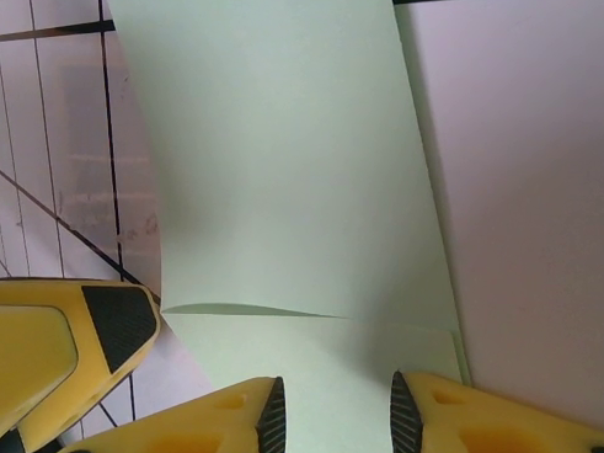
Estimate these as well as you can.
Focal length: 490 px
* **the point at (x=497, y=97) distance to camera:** 0.07 meters
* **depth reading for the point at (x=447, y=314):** 0.09 meters
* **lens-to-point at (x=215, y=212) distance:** 0.14 meters
